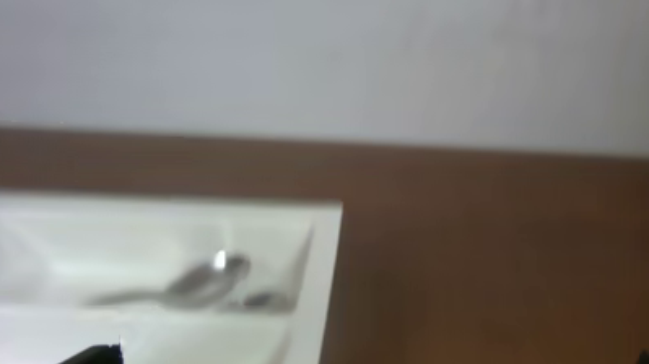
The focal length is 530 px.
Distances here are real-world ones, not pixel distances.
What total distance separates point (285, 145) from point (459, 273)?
0.288m

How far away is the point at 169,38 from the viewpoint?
0.607m

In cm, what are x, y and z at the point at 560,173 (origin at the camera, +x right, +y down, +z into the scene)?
(25.6, -1.0, 55.1)

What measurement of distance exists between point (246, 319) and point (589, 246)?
0.299 m

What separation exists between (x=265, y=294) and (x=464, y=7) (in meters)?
0.369

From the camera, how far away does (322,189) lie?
0.528 meters

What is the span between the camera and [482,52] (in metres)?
0.565

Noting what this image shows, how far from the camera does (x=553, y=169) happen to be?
22.00 inches

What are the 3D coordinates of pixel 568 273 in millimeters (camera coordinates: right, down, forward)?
(193, 73, 400)

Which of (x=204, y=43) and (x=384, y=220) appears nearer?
(x=384, y=220)

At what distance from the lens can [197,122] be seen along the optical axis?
64.7cm

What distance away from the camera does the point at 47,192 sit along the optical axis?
53.0 cm

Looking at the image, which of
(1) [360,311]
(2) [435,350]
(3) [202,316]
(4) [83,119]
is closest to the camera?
(3) [202,316]

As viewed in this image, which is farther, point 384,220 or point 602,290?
point 384,220

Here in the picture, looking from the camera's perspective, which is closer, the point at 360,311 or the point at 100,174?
the point at 360,311

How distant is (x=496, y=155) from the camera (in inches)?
23.38

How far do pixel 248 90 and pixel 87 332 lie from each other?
365 mm

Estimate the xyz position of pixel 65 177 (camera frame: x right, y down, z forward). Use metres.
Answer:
(-0.259, -0.004, 0.557)

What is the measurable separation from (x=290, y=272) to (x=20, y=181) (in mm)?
333

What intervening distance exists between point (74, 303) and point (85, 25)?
1.182 feet

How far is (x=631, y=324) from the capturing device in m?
0.348

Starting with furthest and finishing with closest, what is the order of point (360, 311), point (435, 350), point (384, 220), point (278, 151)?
1. point (278, 151)
2. point (384, 220)
3. point (360, 311)
4. point (435, 350)

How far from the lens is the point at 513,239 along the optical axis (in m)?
0.442
